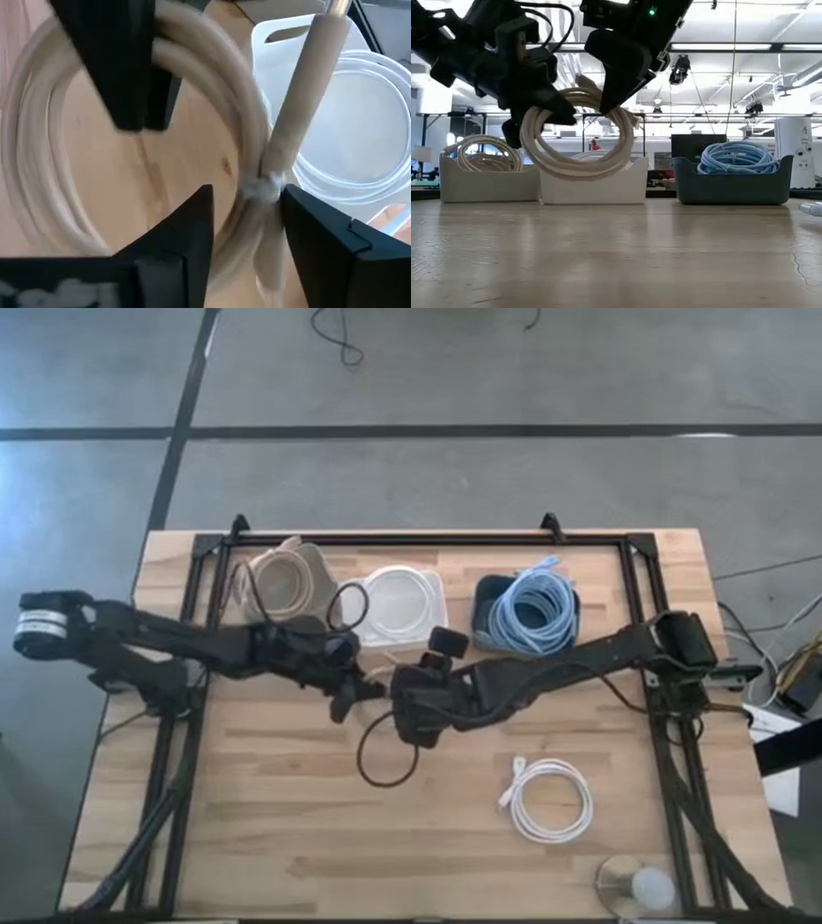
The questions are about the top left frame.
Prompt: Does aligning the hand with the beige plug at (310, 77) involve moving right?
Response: yes

